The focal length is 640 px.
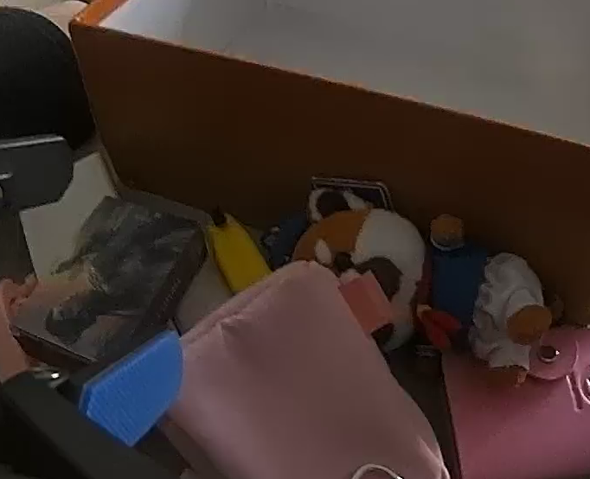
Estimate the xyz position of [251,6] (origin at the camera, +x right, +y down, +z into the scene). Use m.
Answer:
(-0.038, -0.181, 0.489)

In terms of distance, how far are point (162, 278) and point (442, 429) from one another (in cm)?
14.6

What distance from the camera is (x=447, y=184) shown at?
0.279 meters

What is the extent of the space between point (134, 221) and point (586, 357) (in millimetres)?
229

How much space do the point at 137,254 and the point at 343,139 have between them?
0.363 ft

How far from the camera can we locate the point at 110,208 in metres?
0.322

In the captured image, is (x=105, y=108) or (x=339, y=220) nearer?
(x=339, y=220)

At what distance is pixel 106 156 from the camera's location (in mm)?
377

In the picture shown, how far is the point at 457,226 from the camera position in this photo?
0.281 meters

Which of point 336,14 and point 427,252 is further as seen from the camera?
point 336,14

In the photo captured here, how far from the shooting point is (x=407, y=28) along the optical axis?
1.561 ft

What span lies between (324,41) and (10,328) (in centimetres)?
32.0

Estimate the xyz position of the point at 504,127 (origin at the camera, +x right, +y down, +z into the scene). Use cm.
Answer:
(8.2, -4.4, 24.5)

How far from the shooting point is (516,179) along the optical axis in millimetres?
261

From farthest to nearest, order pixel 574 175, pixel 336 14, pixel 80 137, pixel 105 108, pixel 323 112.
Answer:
pixel 336 14 > pixel 80 137 > pixel 105 108 > pixel 323 112 > pixel 574 175

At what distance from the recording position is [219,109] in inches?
12.00

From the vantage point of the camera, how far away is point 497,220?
11.12 inches
